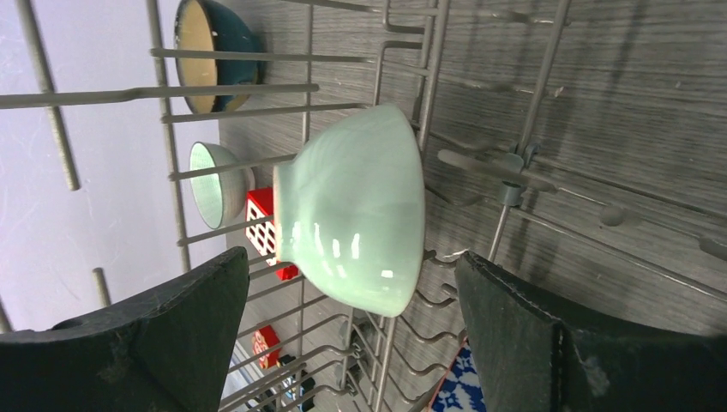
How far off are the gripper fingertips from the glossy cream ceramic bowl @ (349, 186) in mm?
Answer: around 33 mm
